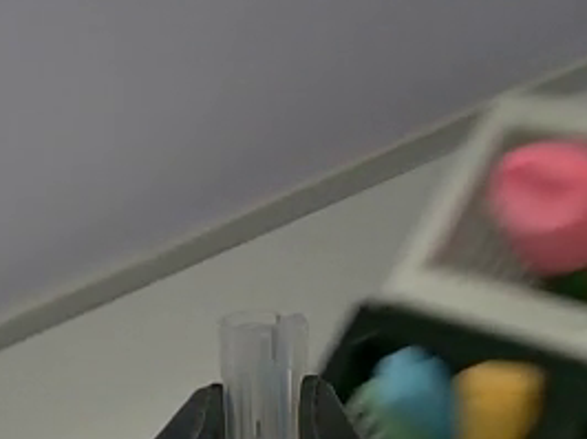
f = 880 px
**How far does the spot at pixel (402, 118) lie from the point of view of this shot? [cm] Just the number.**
56.6

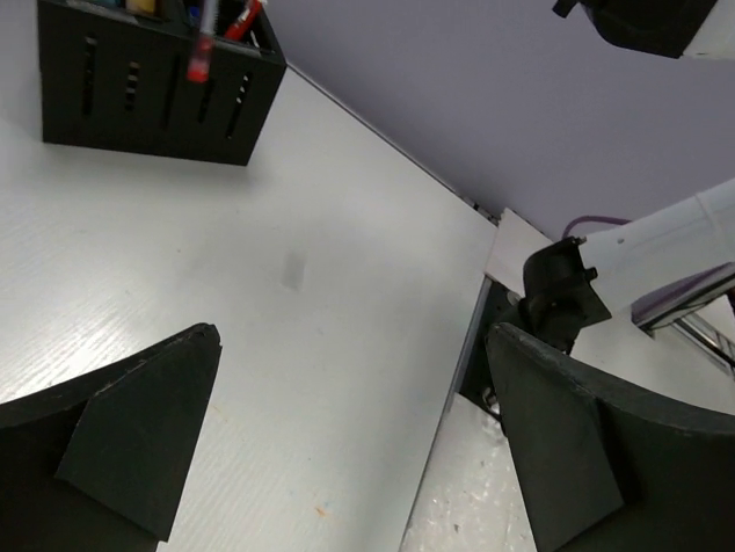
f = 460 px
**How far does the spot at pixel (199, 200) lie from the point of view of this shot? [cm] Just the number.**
44.3

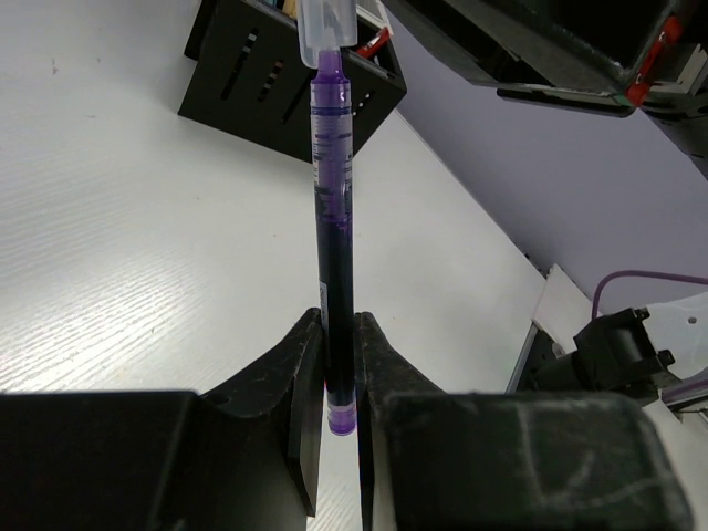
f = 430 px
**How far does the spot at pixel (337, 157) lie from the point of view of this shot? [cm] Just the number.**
10.6

